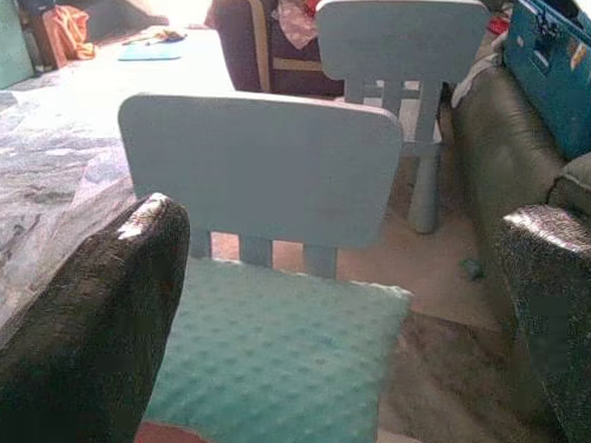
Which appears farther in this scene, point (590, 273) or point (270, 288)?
point (270, 288)

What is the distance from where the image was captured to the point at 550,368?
0.277 ft

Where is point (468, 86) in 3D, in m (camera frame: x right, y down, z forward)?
(0.473, -0.371, 1.274)

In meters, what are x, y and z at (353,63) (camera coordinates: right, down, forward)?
(0.134, -0.372, 1.089)

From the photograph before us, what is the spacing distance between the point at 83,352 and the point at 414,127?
4.001ft

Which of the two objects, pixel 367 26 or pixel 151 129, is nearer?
pixel 151 129

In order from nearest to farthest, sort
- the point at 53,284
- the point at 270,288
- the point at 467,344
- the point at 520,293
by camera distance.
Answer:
the point at 53,284
the point at 520,293
the point at 270,288
the point at 467,344

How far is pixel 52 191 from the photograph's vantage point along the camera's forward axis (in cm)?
159.8

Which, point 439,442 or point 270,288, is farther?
point 439,442

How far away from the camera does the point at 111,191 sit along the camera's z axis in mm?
1587

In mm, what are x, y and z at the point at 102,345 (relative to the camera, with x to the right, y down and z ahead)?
(-26, 16, 64)

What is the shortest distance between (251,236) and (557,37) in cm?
68.4

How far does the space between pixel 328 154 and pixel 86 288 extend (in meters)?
0.540

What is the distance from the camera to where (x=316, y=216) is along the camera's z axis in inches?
25.09

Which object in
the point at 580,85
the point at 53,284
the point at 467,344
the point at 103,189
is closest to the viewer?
the point at 53,284

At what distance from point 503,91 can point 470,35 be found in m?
0.167

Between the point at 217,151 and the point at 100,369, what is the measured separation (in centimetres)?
57.3

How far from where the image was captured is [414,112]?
1181 millimetres

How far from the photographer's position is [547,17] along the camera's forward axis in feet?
2.999

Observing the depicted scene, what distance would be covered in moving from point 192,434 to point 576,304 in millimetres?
514

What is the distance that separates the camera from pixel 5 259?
1.333 metres

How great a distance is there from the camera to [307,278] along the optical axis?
60.9 centimetres

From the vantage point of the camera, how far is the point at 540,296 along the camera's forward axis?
0.084 m
